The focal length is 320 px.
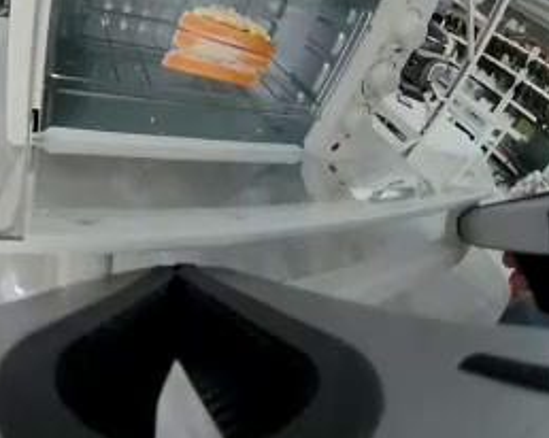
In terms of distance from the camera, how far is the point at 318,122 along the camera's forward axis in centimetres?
39.5

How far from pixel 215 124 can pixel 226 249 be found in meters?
0.163

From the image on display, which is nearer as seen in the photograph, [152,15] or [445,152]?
[152,15]

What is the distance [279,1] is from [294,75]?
4.84 inches

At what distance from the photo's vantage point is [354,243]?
0.392 m

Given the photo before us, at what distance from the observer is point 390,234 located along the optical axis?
0.438 metres

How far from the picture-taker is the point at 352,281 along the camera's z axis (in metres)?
0.348

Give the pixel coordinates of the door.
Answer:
(188, 222)

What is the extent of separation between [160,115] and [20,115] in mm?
165

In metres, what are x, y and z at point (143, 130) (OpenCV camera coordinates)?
(-0.132, -0.087, 0.301)

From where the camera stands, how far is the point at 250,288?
0.100 meters

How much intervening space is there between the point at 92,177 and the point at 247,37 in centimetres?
21.2

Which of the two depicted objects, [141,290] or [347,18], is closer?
[141,290]

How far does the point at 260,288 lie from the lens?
102mm

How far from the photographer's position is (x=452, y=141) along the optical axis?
210.4 cm

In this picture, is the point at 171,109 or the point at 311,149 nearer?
the point at 171,109

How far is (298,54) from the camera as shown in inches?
15.65

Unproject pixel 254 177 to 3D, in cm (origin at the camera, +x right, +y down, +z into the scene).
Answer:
(-2.2, -4.7, 37.5)
